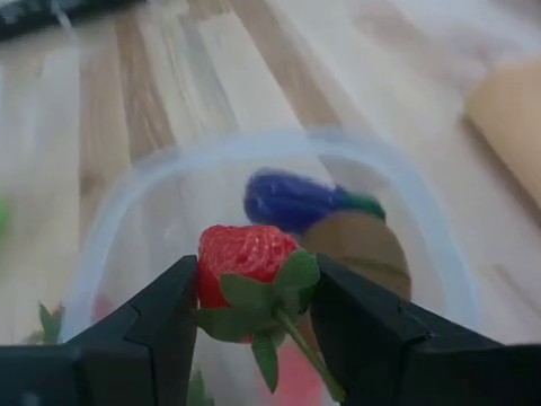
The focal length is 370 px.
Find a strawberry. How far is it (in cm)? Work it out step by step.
Location: (247, 252)
Edge pixels: (198, 267), (280, 267)
Apparent size = 280 - 198 = 82 px
Real size ≈ 2.2 cm
Distance from the camera = focal length · real size / apparent size = 370 · 2.2 / 82 = 9.9 cm
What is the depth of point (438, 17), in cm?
31.3
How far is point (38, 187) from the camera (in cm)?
29.2
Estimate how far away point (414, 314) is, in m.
0.07
